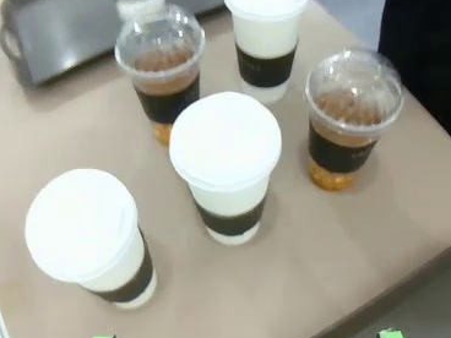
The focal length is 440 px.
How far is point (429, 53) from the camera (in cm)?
51.5
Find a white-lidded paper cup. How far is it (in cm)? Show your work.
Pixel: (224, 143)
Edge pixels: (170, 150), (269, 179)
Span in pixels = sqrt((269 - 170)^2 + (179 - 150)^2) = 103 px
True span: about 8.1 cm
Distance from the camera = focal length * true span / span in pixels = 440 * 8.1 / 103 = 34.6 cm
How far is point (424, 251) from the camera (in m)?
0.48
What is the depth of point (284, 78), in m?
0.54
